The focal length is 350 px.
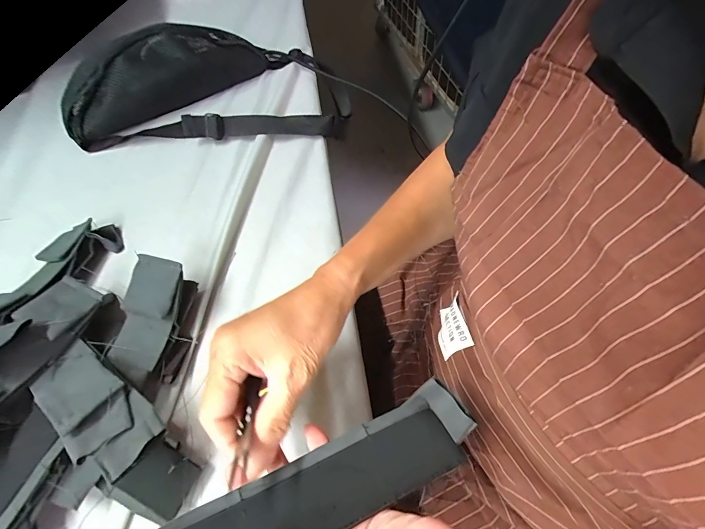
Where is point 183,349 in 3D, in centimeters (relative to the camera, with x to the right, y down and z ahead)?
(-15.2, 7.6, 31.7)

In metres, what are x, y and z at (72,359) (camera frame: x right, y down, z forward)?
(-0.230, 0.078, 0.290)

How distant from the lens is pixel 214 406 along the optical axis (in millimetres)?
207

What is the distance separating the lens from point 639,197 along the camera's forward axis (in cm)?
14.5

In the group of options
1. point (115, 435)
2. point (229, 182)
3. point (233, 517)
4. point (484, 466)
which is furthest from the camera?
point (229, 182)

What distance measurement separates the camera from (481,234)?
23.1 centimetres

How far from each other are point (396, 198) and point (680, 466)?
0.809 ft

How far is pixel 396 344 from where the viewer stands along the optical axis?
0.38m

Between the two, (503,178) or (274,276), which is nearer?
(503,178)

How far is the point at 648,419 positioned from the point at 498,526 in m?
0.20

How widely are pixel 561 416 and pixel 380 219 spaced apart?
18.7 centimetres

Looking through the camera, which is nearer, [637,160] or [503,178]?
[637,160]

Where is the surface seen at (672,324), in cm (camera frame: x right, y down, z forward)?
(12.1, 2.2, 13.3)

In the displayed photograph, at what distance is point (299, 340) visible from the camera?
21.4cm

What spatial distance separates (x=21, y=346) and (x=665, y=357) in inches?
16.28

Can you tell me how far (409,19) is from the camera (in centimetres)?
127.9

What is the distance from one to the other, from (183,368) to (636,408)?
31.9 cm

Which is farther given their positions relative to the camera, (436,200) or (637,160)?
(436,200)

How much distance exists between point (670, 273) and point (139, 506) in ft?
1.15

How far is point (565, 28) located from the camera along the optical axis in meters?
0.16

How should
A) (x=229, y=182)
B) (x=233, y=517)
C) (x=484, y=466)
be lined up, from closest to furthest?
1. (x=233, y=517)
2. (x=484, y=466)
3. (x=229, y=182)

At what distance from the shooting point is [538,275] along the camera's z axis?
19.6 centimetres

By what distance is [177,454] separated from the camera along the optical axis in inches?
10.81
